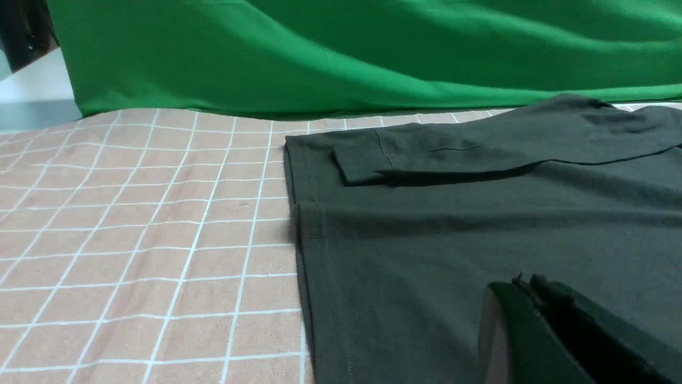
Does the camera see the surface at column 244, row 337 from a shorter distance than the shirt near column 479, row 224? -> yes
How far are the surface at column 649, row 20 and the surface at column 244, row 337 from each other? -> 636 millimeters
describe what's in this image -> A dark grey piece of fabric, possibly a garment, lies partly folded on a light surface with a white grid pattern, with green cloth behind it and a dark gripper at the bottom right.
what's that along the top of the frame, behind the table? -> a green cloth
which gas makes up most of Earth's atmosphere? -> nitrogen
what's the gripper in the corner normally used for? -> It's used for grasping and moving objects.
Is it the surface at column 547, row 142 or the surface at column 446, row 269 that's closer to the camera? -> the surface at column 446, row 269
